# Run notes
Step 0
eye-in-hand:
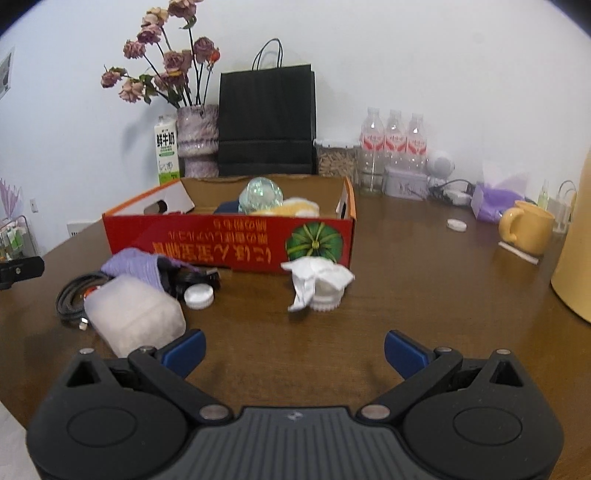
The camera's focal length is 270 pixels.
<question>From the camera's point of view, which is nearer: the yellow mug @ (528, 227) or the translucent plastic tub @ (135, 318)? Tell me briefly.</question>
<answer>The translucent plastic tub is closest.</answer>
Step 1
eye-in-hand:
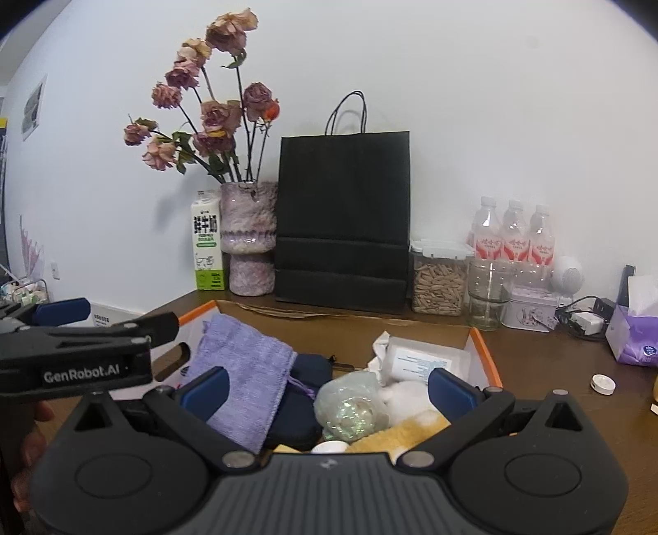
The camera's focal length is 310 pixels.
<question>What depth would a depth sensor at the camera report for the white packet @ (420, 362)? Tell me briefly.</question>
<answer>Maybe 276 mm.</answer>
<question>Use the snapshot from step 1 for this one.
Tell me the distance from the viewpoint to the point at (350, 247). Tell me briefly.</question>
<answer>Looks like 549 mm.</answer>
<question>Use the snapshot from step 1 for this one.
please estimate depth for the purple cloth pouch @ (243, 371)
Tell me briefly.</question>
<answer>About 246 mm from the camera.</answer>
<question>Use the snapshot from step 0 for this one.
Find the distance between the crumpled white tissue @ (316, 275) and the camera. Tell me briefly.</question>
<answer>Somewhere near 238 mm.</answer>
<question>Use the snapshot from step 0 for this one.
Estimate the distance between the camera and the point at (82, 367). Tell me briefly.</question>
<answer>I'd estimate 65 mm.</answer>
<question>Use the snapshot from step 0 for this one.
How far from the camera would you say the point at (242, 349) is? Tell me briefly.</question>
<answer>212 mm or so.</answer>
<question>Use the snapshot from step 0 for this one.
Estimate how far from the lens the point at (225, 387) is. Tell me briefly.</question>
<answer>178 mm, roughly.</answer>
